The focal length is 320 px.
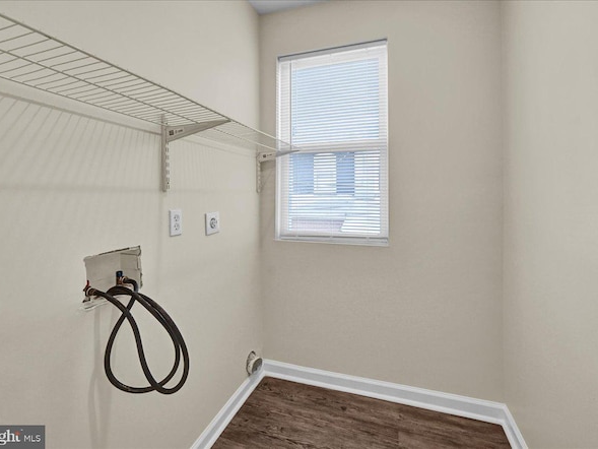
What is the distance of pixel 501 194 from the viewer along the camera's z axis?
1727 millimetres

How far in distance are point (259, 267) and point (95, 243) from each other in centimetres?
128

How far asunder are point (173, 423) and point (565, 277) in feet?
5.43

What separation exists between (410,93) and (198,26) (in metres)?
1.20

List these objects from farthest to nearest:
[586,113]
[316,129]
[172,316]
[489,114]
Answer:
[316,129] → [489,114] → [172,316] → [586,113]

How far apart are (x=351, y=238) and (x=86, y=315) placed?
1.46 m

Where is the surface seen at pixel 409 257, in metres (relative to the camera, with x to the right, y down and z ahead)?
(0.66, 0.20, 1.90)

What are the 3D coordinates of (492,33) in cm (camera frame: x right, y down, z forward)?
(105, -104, 172)

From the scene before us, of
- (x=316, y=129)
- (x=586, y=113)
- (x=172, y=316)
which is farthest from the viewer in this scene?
(x=316, y=129)

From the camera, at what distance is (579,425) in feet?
3.38

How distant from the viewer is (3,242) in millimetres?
781

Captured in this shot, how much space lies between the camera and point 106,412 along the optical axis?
1066 millimetres

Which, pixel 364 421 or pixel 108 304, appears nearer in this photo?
pixel 108 304

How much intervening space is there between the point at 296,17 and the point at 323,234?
4.67 feet

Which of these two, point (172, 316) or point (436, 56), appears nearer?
point (172, 316)

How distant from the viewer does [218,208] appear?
170 centimetres

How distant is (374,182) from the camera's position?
77.2 inches

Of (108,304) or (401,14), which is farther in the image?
(401,14)

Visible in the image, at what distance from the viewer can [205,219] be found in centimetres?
158

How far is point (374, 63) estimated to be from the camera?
1937 mm

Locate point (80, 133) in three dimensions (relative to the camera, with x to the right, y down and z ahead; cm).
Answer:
(-67, -28, 96)

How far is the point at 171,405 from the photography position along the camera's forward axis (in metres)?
1.36

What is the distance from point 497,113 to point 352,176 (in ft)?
2.77
